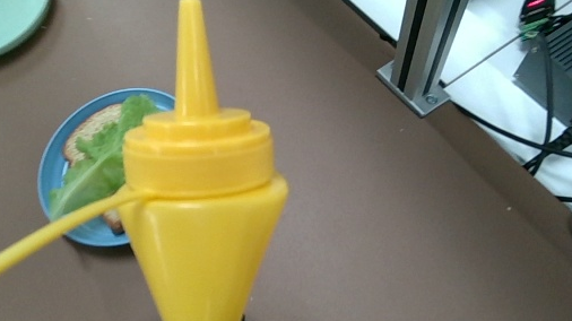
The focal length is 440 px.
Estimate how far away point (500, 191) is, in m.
0.440
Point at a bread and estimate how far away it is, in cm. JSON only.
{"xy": [107, 115], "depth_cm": 52.7}
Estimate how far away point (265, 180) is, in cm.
10.5
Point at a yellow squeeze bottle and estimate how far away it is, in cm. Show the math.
Pixel: (198, 158)
Edges: (131, 243), (287, 195)
Apparent span = √((287 - 131)² + (243 - 195)²) = 163 px
Real span ≈ 3.9 cm
Distance from the camera = focal length × real span / apparent span = 440 × 3.9 / 163 = 10.5 cm
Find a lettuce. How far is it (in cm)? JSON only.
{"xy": [95, 178], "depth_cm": 46.4}
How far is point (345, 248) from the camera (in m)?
0.442
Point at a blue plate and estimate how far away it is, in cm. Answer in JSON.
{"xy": [95, 234], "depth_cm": 47.6}
